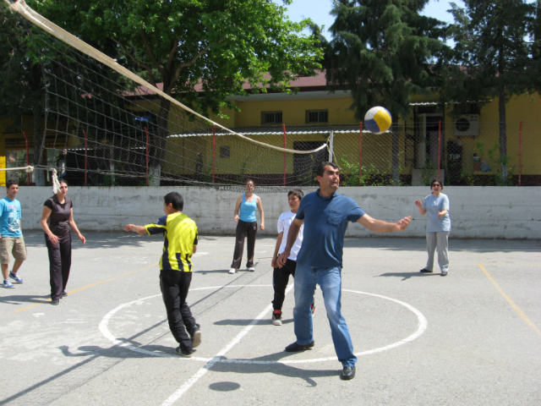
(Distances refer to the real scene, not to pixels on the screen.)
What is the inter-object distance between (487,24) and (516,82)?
92.0 inches

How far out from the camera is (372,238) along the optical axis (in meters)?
14.1

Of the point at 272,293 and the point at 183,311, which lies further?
the point at 272,293

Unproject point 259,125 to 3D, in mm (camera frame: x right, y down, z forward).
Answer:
(-506, -3703, 21656)

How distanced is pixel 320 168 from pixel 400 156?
1201 centimetres

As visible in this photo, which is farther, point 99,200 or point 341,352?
point 99,200

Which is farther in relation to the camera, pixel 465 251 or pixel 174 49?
pixel 174 49

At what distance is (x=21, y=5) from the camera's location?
366 cm

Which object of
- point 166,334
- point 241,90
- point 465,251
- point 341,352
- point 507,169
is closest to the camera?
point 341,352

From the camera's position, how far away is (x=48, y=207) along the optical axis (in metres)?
6.40

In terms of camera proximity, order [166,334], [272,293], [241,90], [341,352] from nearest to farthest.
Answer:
1. [341,352]
2. [166,334]
3. [272,293]
4. [241,90]

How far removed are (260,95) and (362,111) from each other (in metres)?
5.93

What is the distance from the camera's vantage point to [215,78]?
17.4m

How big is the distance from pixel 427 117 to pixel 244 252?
1239 centimetres

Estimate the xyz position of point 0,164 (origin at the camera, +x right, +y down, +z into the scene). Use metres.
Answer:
(-10.45, -1.49, 17.50)

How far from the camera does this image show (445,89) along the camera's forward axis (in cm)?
1520

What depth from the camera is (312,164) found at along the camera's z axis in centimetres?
1548

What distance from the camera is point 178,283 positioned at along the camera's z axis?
4.44 metres

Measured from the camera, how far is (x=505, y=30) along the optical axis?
14492mm

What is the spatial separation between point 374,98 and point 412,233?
5208 mm

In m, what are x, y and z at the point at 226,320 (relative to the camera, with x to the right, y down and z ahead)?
(-0.54, 1.43, 5.52)

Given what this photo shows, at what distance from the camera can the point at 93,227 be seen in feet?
52.8

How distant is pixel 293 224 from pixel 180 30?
11908mm
